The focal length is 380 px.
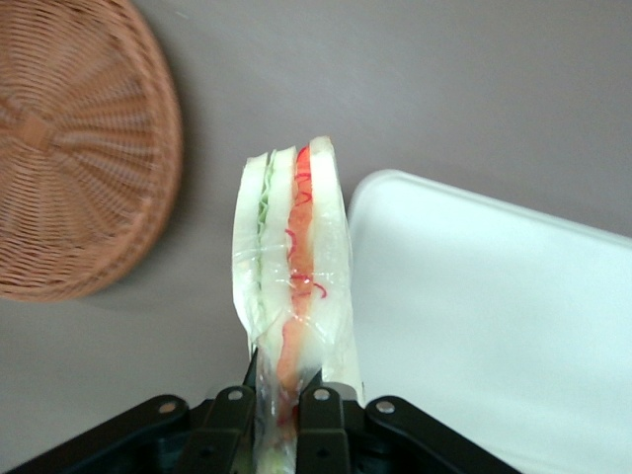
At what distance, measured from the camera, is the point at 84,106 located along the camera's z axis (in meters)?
0.333

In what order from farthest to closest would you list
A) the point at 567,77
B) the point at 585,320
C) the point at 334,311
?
the point at 585,320 > the point at 567,77 > the point at 334,311

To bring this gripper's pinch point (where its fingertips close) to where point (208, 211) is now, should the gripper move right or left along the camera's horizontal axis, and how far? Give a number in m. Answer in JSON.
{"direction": "left", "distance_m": 0.092}

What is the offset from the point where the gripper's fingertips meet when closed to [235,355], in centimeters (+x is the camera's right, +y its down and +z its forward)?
(-7.5, 6.5, 23.6)

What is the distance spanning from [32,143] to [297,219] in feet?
1.046

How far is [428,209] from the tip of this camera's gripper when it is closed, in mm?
234

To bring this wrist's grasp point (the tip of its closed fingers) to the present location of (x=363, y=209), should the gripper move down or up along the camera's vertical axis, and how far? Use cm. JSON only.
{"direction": "up", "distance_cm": 8.2}

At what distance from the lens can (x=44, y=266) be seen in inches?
13.94

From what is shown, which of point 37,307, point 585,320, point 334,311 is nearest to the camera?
point 334,311

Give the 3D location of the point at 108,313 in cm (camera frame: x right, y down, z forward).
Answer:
(-21.9, 7.4, 39.6)

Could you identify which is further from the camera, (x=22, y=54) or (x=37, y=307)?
(x=37, y=307)

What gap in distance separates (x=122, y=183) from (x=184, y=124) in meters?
0.077

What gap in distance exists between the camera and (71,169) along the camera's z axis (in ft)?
1.139

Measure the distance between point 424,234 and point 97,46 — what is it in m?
0.327

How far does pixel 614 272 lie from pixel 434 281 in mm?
165

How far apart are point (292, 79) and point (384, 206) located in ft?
0.456

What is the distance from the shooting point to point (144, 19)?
0.328m

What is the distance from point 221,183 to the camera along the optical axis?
0.357 metres

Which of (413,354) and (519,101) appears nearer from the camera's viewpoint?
(519,101)

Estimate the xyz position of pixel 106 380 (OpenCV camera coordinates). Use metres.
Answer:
(-0.232, 0.151, 0.416)

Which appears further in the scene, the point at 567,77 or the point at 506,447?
the point at 506,447

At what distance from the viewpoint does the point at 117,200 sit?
13.83 inches

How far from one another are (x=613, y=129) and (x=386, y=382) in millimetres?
311

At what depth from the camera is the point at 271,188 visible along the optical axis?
0.582 ft

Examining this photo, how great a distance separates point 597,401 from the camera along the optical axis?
1.264 ft

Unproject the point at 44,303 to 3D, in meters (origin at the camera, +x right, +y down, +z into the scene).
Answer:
(-0.287, 0.064, 0.398)

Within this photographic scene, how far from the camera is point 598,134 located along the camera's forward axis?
330mm
